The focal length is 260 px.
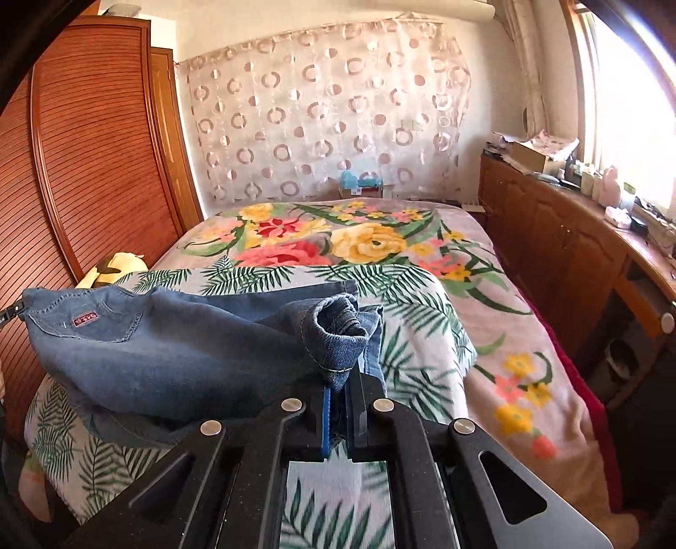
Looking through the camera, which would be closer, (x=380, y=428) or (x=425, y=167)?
(x=380, y=428)

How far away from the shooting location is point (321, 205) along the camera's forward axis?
131.9 centimetres

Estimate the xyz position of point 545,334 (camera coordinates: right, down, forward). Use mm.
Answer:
(571, 117, 538)

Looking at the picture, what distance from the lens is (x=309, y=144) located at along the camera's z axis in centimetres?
173.8

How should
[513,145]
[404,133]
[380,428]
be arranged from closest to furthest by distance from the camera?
[380,428] < [513,145] < [404,133]

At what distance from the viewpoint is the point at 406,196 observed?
1856 mm

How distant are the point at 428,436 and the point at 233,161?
7.389ft

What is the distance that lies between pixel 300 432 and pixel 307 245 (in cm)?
97.2

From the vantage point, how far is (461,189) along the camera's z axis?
1755 mm

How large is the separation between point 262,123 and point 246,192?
1.953ft

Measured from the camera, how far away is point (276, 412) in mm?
75

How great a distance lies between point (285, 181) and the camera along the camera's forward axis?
1.93m

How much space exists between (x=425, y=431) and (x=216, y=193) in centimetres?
238.8

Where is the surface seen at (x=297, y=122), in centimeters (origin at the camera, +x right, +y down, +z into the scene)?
(-27.3, -123.6, 163.8)

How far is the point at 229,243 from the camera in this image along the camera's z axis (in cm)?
105.9

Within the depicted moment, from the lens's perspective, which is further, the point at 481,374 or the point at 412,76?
the point at 412,76

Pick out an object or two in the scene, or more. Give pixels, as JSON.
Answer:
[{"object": "stitched back pocket", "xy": [84, 317]}]

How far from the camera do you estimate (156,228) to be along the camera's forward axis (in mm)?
1061
